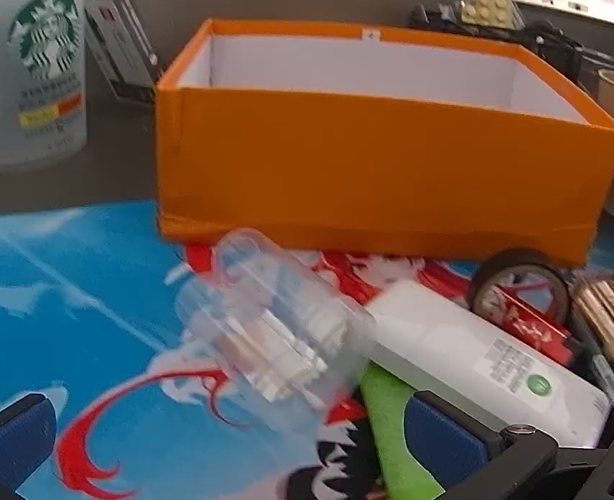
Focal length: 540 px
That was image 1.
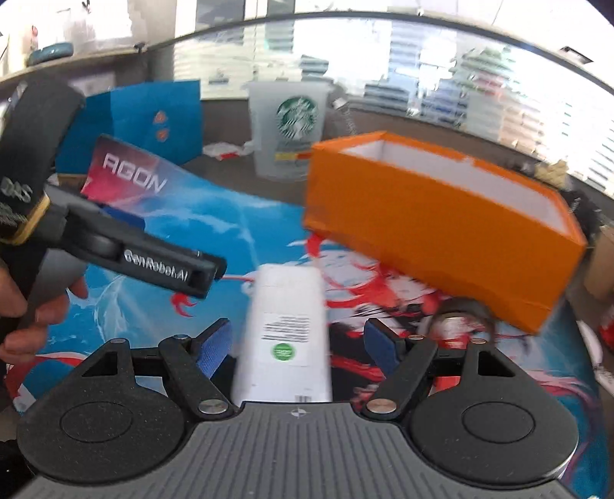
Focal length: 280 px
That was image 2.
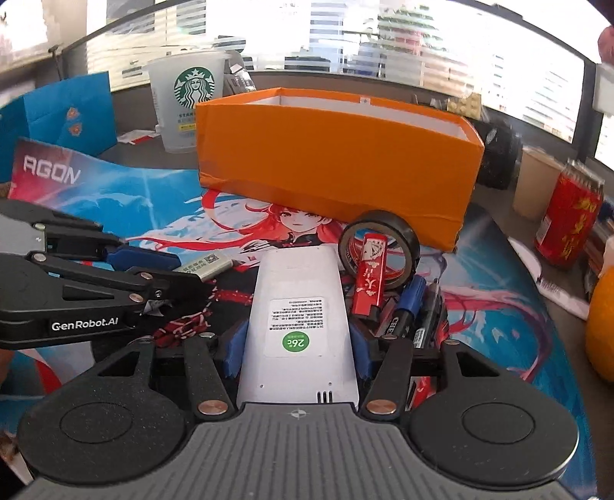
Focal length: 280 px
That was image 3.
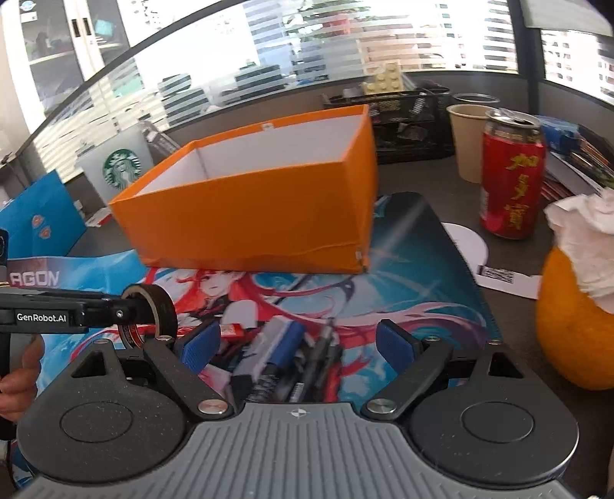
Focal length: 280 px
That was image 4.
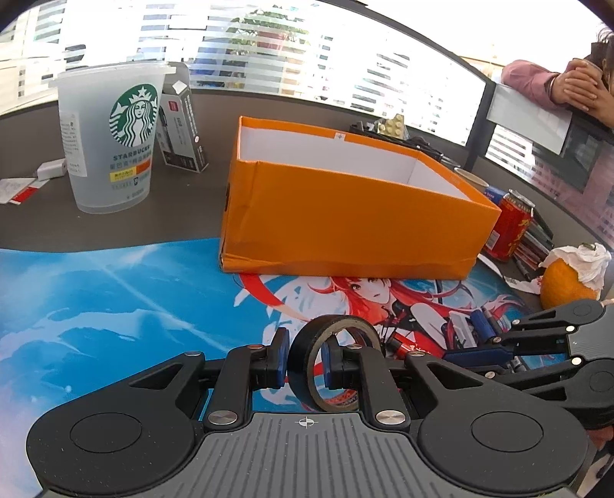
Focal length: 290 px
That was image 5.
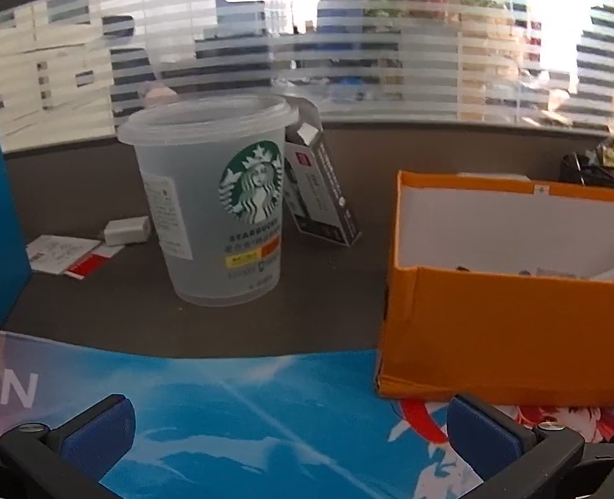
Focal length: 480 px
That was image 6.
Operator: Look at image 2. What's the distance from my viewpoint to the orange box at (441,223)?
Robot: 8.9 inches.
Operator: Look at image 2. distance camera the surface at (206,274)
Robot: 5.8 inches.
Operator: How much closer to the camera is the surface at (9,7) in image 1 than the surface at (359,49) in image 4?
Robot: 2.9 inches.
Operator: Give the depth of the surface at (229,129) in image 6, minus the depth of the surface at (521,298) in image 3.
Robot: 6.8 inches.
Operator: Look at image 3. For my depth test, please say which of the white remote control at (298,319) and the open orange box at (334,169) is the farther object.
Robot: The open orange box.
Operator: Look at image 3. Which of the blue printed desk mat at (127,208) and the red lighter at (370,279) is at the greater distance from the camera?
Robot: The blue printed desk mat.
